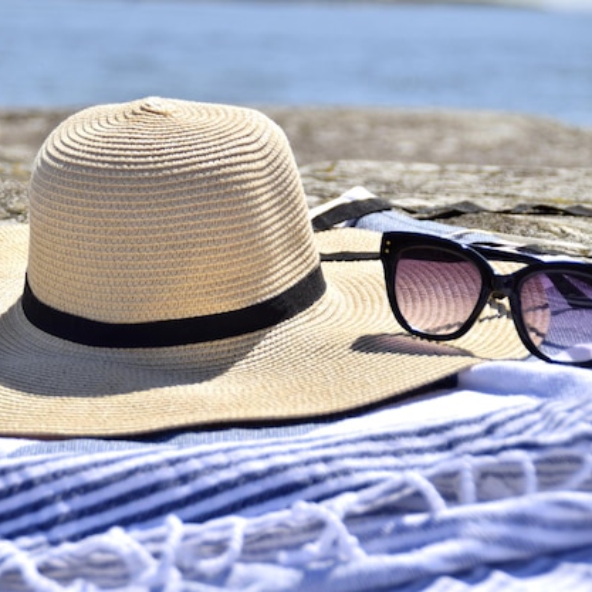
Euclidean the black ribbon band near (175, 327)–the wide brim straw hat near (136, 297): 1 in
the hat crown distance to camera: 37 in
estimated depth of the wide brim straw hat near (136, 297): 38 in
